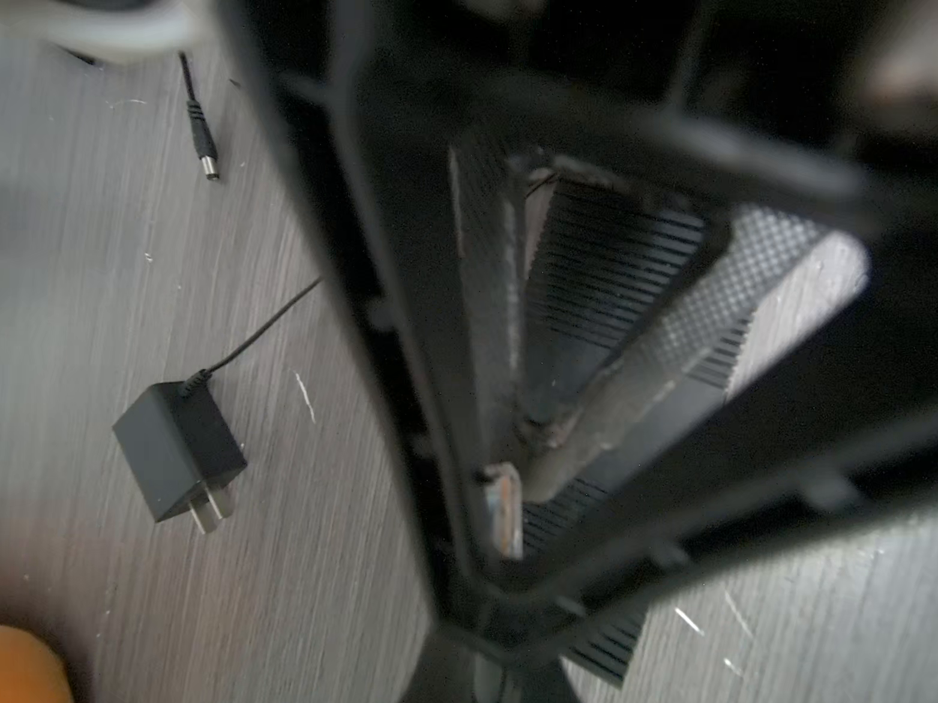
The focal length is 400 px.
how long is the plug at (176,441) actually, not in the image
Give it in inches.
It measures roughly 2.8 inches.
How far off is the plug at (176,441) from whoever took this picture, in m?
The depth is 0.179 meters.
